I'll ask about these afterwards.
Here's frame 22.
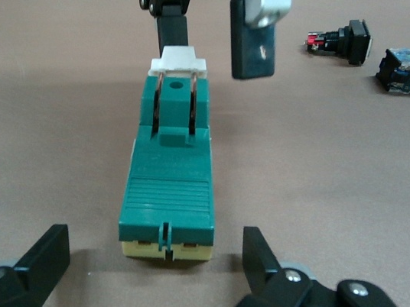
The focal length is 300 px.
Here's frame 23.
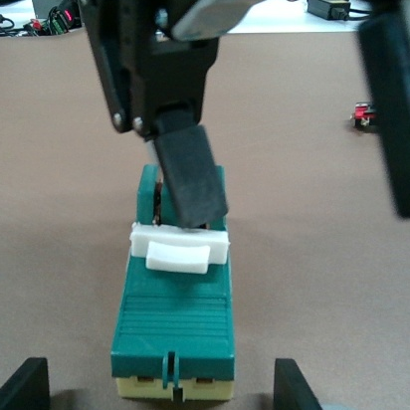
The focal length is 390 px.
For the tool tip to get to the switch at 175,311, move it 6 mm right, 35 mm up and 16 mm back.
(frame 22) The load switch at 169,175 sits 42 mm from the gripper's fingertips.
